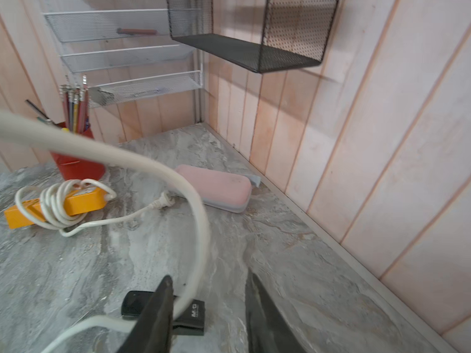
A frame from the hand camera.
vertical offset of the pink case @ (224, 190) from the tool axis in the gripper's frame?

13.2 centimeters down

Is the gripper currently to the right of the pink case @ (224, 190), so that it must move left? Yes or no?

No

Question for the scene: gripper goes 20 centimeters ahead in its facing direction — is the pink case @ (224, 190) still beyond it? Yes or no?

Yes

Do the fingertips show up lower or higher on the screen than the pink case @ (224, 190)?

Lower

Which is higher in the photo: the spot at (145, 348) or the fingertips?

The fingertips

